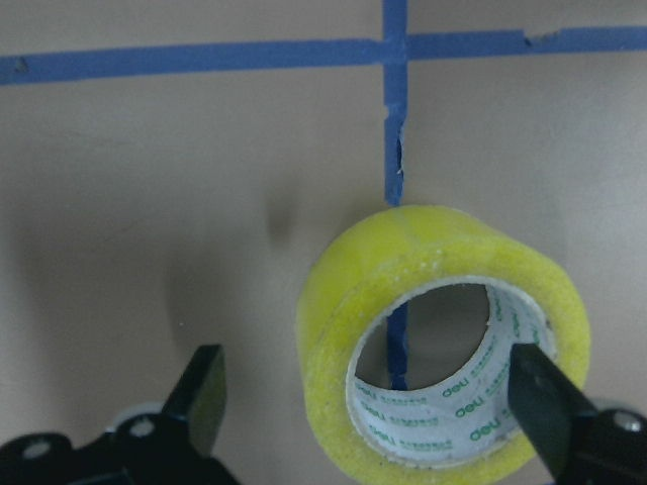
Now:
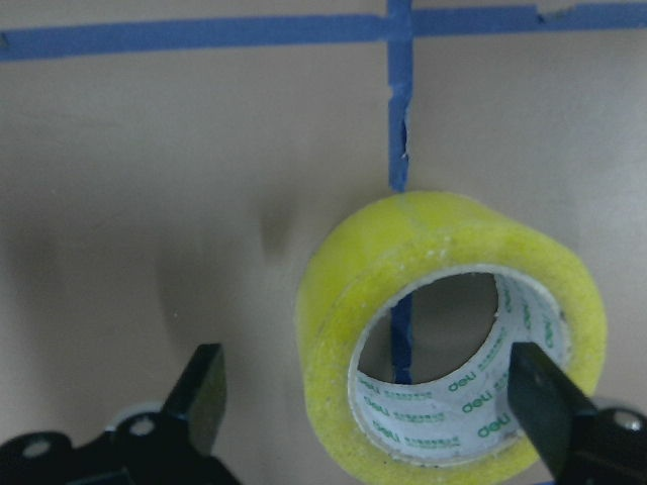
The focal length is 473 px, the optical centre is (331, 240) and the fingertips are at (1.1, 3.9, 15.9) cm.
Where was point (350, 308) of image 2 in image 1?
[348, 317]
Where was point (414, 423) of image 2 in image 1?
[410, 427]
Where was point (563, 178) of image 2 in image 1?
[550, 193]
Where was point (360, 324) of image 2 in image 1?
[357, 333]
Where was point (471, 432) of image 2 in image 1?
[464, 436]
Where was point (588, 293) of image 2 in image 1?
[572, 303]
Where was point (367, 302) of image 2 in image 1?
[364, 311]
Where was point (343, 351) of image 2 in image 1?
[341, 358]
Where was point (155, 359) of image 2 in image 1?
[159, 364]
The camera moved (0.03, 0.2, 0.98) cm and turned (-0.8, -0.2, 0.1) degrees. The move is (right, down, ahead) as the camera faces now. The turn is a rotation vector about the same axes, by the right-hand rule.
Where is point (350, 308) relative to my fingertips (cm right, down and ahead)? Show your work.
In image 1: (348, 317)
Lens distortion: small
Corrected for the turn = (348, 317) rotated by (0.8, 0.2, -0.1) degrees = (350, 310)
Shift in y = 310 - 308 = 2 px, too small to triangulate
Depth by eye ≈ 15.5 cm
Right of the camera = (x - centre x) × depth / focal length = (350 - 331) × 15.5 / 473 = 0.6 cm
Down from the camera = (y - centre y) × depth / focal length = (308 - 240) × 15.5 / 473 = 2.2 cm
Offset = (right, down, depth) - fingertips = (0.6, 2.2, 15.5) - (1.1, 3.9, 15.9) = (-0.5, -1.7, -0.4) cm
Between the fingers? maybe
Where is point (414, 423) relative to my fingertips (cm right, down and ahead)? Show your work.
In image 1: (410, 427)
Lens distortion: small
Corrected for the turn = (410, 427) rotated by (0.8, 0.2, -0.1) degrees = (412, 419)
Shift in y = 419 - 423 = -4 px, too small to triangulate
Depth by eye ≈ 20.2 cm
Right of the camera = (x - centre x) × depth / focal length = (414 - 331) × 20.2 / 473 = 3.5 cm
Down from the camera = (y - centre y) × depth / focal length = (423 - 240) × 20.2 / 473 = 7.8 cm
Offset = (right, down, depth) - fingertips = (3.5, 7.8, 20.2) - (1.1, 3.9, 15.9) = (2.4, 3.9, 4.3) cm
Between the fingers? no
